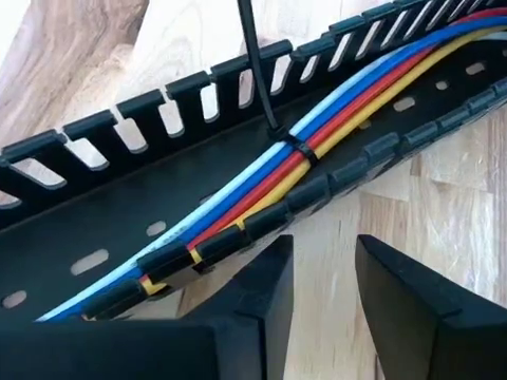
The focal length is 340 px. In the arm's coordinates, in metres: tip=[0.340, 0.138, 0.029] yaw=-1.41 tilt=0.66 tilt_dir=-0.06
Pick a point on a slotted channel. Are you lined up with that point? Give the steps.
Slotted channel: pixel (117, 195)
Going straight down, the gripper lands at: (310, 263)
Error right in the image ≈ -0.073 m
Error up in the image ≈ 0.022 m
Image right, in the arm's axes = (cos(yaw), sin(yaw)) = (cos(-1.41), sin(-1.41)) = (0.160, -0.987)
Image up, in the arm's axes = (-sin(yaw), cos(yaw)) = (0.987, 0.160)
Move = error right × image right + error up × image up = -0.073 × (0.160, -0.987) + 0.022 × (0.987, 0.160) = (0.010, 0.076) m
Goal = tip + move = (0.340, 0.138) + (0.010, 0.076) = (0.350, 0.214) m
Distance to move = √(0.010² + 0.076²) = 0.077 m
Lined up (within 0.02 m)? 0.077 ≥ 0.02, so no
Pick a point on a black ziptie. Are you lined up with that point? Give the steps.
Black ziptie: pixel (299, 146)
Going straight down, the gripper lands at: (310, 263)
Error right in the image ≈ -0.010 m
Error up in the image ≈ 0.039 m
Image right, in the arm's axes = (cos(yaw), sin(yaw)) = (cos(-1.41), sin(-1.41)) = (0.160, -0.987)
Image up, in the arm's axes = (-sin(yaw), cos(yaw)) = (0.987, 0.160)
Move = error right × image right + error up × image up = -0.010 × (0.160, -0.987) + 0.039 × (0.987, 0.160) = (0.037, 0.016) m
Goal = tip + move = (0.340, 0.138) + (0.037, 0.016) = (0.377, 0.154) m
Distance to move = √(0.037² + 0.016²) = 0.040 m
Lined up (within 0.02 m)? 0.040 ≥ 0.02, so no
